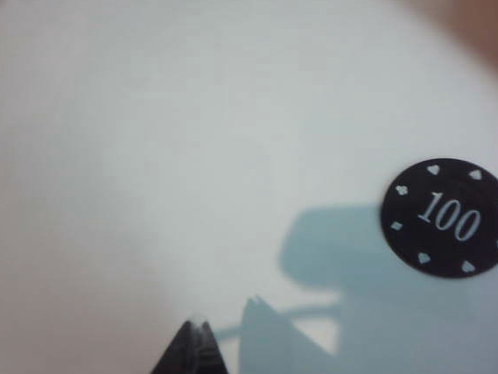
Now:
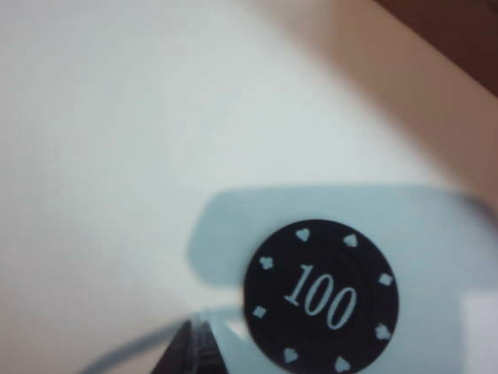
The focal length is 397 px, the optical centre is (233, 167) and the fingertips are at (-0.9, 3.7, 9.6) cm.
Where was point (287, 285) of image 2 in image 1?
[420, 207]
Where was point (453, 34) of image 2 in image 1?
out of view
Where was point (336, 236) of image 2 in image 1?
[462, 171]
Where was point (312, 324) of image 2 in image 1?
[441, 236]
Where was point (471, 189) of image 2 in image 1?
out of view
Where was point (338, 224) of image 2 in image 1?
[464, 162]
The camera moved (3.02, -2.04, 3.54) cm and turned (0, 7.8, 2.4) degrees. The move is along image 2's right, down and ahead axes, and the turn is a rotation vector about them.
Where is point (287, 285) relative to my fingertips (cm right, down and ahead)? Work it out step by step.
Match in image 1: (420, 207)
Lens distortion: small
With the camera's turn undone = (420, 207) rotated by (0, -7.8, -2.4) degrees = (359, 199)
Parallax in y = 199 - 285 = -86 px
Pixels from centre = 199 - 167 = 32 px
Depth = (focal length · move down - pixels from centre · move ahead) / parallax = (397 · (-2.04) - 32 · 3.54) / (-86) = (-809.88 - 113.28) / (-86) = -923.16 / (-86) = 10.7 cm
Right of the camera = (x - centre x) · depth / focal length = (287 - 233) · 10.7 / 397 = 1.5 cm
Down from the camera = (y - centre y) · depth / focal length = (285 - 167) · 10.7 / 397 = 3.2 cm
From the fingertips = (right, down, depth) - fingertips = (1.5, 3.2, 10.7) - (-0.9, 3.7, 9.6) = (2.4, -0.5, 1.1) cm
Would closing now pinch that exact spot? maybe
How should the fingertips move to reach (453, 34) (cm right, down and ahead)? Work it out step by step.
Match in image 1: out of view, so can't triangulate
Depth by eye ≈ 10.9 cm
Right of the camera = (x - centre x) · depth / focal length = (453 - 233) · 10.9 / 397 = 6.0 cm
Down from the camera = (y - centre y) · depth / focal length = (34 - 167) · 10.9 / 397 = -3.7 cm
From the fingertips = (right, down, depth) - fingertips = (6.0, -3.7, 10.9) - (-0.9, 3.7, 9.6) = (6.9, -7.4, 1.3) cm
Would closing now pinch that exact spot? no
